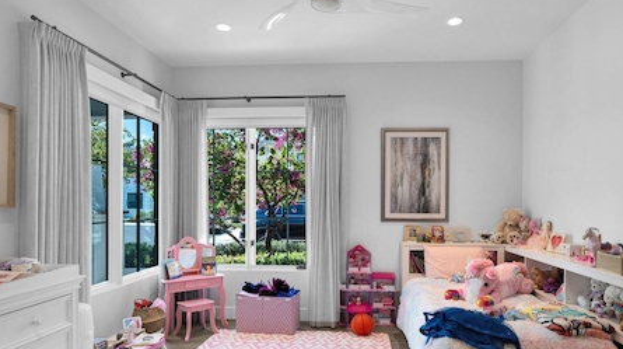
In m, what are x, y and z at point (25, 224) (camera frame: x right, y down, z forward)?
(-1.74, 0.32, 2.60)

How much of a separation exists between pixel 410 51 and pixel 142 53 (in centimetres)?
270

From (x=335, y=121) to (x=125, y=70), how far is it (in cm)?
205

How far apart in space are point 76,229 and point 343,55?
294 centimetres

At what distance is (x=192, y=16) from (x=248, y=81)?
1.26 meters

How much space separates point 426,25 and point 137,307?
11.7ft

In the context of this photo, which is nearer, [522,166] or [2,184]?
[2,184]

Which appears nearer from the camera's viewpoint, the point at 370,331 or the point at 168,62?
the point at 370,331

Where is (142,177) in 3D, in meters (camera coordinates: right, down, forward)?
(-1.70, 0.04, 4.20)

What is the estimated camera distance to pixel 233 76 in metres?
4.75

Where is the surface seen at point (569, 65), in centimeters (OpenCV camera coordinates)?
(218, -92, 323)

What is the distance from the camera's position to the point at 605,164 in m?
2.67

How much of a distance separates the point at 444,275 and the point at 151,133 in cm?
339

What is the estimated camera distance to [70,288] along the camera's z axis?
2377 millimetres

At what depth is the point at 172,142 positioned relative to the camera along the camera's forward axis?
180 inches

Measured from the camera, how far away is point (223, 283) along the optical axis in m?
4.33

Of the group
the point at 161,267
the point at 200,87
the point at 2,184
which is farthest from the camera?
the point at 200,87

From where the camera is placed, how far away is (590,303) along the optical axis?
8.38 feet

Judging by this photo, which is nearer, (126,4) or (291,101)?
(126,4)

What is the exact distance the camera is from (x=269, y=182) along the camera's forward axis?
4.71 metres

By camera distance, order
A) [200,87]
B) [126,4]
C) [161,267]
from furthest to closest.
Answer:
[200,87] > [161,267] > [126,4]

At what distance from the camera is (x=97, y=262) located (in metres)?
3.56

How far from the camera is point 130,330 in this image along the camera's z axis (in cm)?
322
